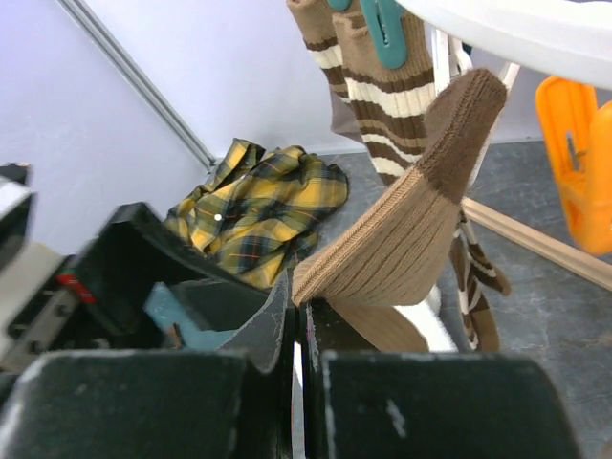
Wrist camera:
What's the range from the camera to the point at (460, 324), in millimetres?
around 507 mm
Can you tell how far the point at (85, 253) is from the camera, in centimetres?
around 18.3 cm
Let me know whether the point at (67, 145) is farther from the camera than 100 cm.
no
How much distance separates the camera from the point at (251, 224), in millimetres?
around 707 mm
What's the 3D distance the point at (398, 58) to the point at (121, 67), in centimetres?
around 86.3 cm
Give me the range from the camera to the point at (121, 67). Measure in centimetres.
around 84.6 cm
